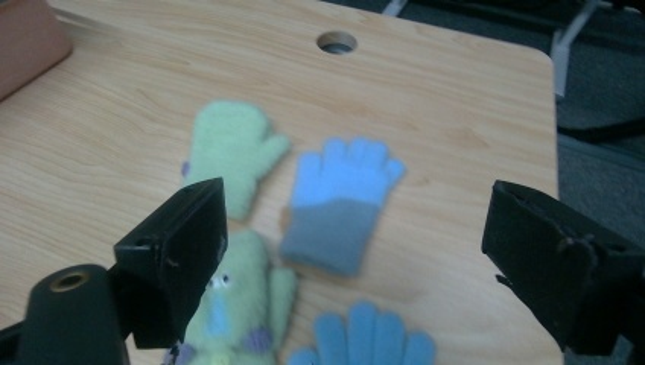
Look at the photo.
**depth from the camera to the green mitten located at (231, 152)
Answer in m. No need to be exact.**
0.27m

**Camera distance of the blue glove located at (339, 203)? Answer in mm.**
255mm

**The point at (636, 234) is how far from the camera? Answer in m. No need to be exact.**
1.00m

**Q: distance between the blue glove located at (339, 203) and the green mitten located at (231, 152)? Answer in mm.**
97mm

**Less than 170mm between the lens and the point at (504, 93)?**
no

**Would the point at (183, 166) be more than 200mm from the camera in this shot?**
yes

